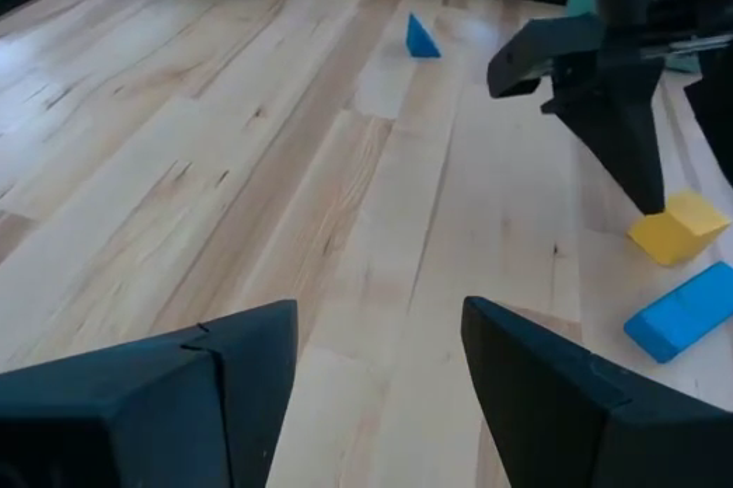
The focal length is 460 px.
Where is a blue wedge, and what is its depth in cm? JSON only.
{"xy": [423, 35], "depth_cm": 41.9}
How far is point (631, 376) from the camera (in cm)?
6.6
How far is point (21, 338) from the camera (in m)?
0.22
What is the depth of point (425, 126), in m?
0.35
